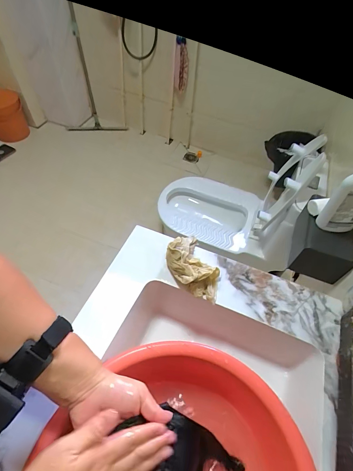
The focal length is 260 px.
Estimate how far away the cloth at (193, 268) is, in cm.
46.5
